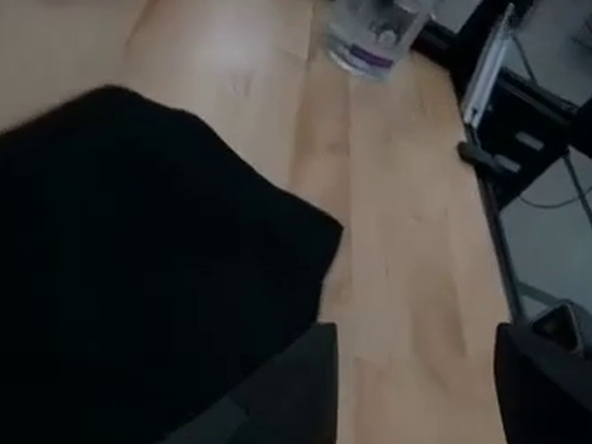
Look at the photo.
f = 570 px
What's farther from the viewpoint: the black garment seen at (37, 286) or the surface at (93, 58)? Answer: The surface at (93, 58)
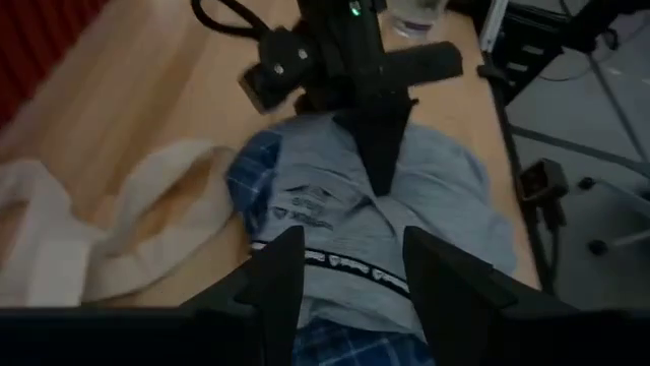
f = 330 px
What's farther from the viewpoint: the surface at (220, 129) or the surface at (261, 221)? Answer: The surface at (220, 129)
